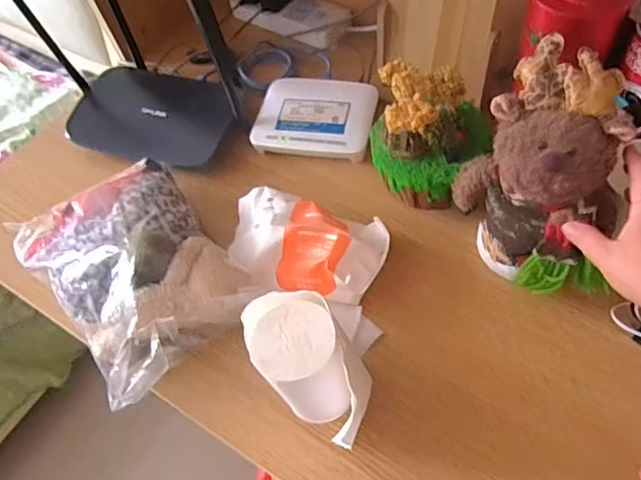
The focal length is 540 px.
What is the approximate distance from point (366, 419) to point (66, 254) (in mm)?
338

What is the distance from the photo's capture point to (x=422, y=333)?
0.541 m

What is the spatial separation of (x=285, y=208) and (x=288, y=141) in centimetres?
14.2

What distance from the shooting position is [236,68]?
2.548 feet

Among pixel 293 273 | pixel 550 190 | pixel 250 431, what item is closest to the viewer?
pixel 550 190

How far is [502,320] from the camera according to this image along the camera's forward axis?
53.7 centimetres

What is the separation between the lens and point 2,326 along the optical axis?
1107 millimetres

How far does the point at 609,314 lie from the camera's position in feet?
1.693

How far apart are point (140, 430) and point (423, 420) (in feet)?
3.235

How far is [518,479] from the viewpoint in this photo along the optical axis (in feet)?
1.493

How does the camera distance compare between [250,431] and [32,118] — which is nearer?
[250,431]

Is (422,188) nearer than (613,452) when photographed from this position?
No

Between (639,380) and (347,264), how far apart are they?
11.76 inches

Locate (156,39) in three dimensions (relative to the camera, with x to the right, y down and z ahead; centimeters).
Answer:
(-25.4, -31.2, 86.7)

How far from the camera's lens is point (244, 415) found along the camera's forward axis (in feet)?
1.720

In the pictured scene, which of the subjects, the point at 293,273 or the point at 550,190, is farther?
the point at 293,273

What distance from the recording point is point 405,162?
0.564 meters

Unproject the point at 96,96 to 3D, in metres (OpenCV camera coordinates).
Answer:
(-0.312, -0.201, 0.786)

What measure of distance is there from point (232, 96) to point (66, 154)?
248 millimetres

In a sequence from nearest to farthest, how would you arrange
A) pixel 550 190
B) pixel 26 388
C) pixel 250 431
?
pixel 550 190
pixel 250 431
pixel 26 388

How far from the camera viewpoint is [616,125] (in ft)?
1.330

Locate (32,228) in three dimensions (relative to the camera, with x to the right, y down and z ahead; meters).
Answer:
(-0.315, -0.013, 0.619)

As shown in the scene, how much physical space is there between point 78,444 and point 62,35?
95.1cm
